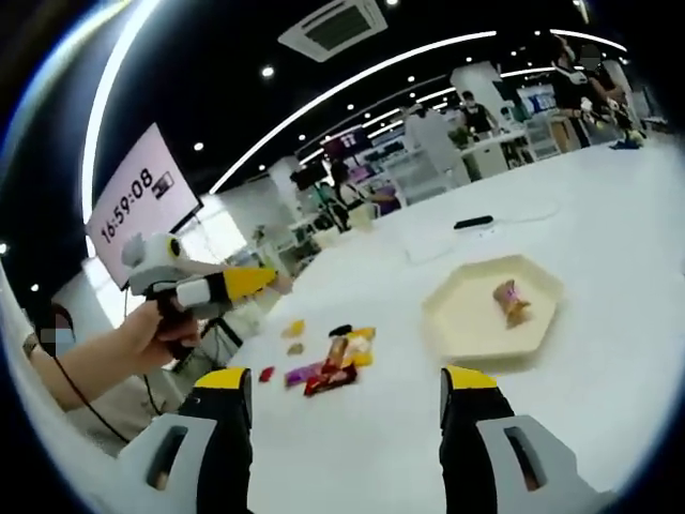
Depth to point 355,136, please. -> 256.5 centimeters.
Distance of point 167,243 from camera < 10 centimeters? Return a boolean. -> False
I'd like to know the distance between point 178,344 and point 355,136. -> 295.7 centimeters.
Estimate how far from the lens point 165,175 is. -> 47.2 centimeters.
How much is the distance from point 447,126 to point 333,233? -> 181.6 centimeters.
